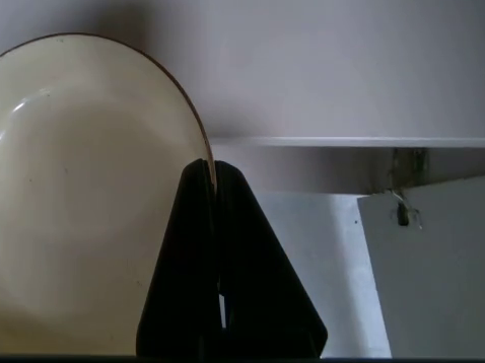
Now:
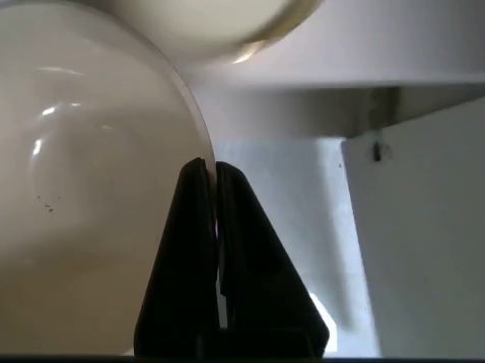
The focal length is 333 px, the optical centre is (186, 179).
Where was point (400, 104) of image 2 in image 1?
[426, 169]
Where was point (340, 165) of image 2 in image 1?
[357, 222]
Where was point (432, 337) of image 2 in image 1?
out of view
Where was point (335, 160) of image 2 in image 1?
[351, 217]
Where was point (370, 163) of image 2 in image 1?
[395, 226]
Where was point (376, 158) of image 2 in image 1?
[402, 222]
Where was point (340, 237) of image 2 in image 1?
[359, 303]
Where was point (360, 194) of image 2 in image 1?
[382, 259]
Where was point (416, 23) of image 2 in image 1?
[454, 80]
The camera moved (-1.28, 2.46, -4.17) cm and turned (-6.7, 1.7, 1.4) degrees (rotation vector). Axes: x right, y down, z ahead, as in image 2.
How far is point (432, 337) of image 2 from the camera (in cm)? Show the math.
In image 1: out of view, so can't triangulate
Depth by eye ≈ 36.0 cm
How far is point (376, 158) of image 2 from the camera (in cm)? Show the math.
In image 1: (402, 222)
Lens distortion: small
Without the rotation = (402, 222) rotated by (6.7, -1.7, -1.4) degrees = (387, 177)
Parallax in y = 177 - 158 = 19 px
Pixels from centre = 177 - 179 = -2 px
Depth = (focal length * move down - pixels from centre * move ahead) / parallax = (333 * 2.46 - (-2) * (-4.17)) / 19 = (819.18 - 8.34) / 19 = 810.84 / 19 = 42.7 cm
